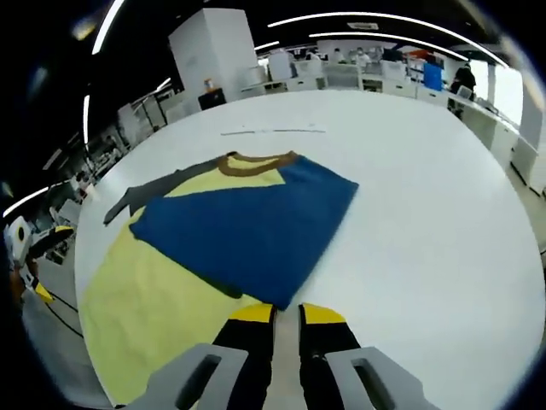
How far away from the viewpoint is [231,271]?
0.144m

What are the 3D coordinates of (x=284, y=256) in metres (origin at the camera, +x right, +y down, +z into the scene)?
(0.001, 0.029, 0.141)

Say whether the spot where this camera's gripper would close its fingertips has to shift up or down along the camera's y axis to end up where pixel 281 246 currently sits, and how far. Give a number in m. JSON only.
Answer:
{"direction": "up", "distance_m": 0.034}

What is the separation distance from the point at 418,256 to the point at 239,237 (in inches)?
6.49

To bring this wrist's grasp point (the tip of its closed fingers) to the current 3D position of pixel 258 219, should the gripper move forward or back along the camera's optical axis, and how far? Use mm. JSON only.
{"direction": "forward", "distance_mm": 50}

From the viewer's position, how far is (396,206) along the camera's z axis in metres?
0.163

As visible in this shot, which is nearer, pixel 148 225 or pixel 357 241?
pixel 357 241

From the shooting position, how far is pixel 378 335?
0.303ft

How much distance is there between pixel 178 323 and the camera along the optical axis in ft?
0.398

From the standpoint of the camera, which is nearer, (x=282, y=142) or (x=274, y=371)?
(x=274, y=371)

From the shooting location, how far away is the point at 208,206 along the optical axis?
0.213 m

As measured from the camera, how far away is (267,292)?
0.125 m

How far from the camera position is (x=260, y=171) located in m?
0.245

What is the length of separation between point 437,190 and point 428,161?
0.075 meters

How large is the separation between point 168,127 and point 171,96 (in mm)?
4279

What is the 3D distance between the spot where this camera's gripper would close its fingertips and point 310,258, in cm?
2.9

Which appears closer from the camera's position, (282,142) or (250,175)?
(250,175)

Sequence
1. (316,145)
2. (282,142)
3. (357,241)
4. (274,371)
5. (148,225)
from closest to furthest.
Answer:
(274,371) → (357,241) → (148,225) → (316,145) → (282,142)

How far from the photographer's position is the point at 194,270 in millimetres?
156

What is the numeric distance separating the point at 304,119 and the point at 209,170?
263 mm

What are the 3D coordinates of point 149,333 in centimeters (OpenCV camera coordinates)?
(-13.1, 11.1, 11.4)

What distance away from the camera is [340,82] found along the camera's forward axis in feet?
5.024

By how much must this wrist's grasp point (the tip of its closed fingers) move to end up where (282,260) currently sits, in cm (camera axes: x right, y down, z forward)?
(-1.2, -2.4, 1.1)

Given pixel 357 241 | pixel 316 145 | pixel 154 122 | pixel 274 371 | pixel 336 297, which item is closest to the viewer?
pixel 274 371

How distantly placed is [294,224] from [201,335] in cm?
12.6

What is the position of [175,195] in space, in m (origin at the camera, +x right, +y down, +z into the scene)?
(-0.179, -0.042, 0.260)

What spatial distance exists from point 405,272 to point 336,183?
0.121 metres
